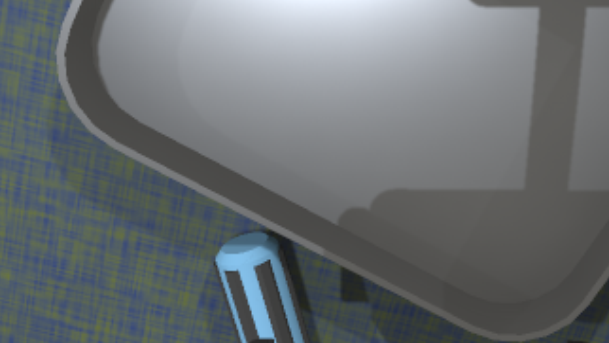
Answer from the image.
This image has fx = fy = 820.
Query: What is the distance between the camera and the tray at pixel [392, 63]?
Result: It's 0.284 metres away.
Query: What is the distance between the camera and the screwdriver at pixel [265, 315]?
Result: It's 0.302 metres away.
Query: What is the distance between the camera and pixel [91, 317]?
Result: It's 0.340 metres away.
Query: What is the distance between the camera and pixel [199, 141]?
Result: It's 0.304 metres away.
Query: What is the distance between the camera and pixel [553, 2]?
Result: It's 0.269 metres away.
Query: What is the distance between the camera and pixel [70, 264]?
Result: It's 0.333 metres away.
